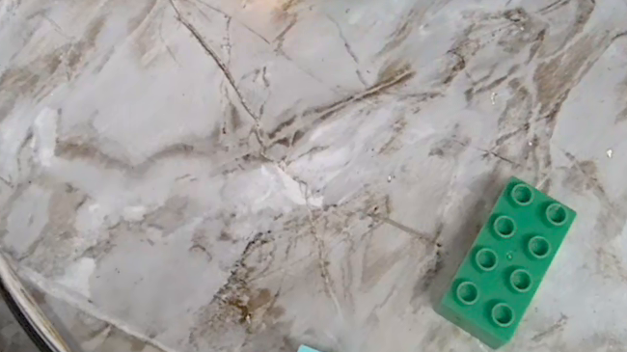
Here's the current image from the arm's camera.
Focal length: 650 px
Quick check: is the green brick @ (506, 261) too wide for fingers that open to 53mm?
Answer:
Nope
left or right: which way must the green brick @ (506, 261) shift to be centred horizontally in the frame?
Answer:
left
